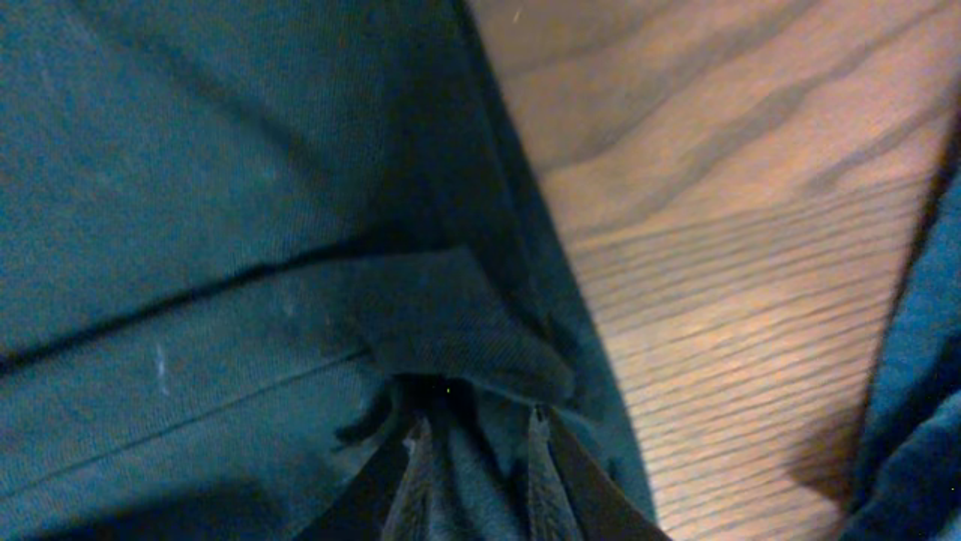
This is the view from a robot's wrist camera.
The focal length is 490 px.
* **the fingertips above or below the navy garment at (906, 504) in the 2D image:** Above.
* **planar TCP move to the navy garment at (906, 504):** Right by 4.6 inches, down by 1.6 inches.
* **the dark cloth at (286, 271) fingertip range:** 2.7 inches.
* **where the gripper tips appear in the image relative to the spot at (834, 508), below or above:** Above.
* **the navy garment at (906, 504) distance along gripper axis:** 0.8 inches.
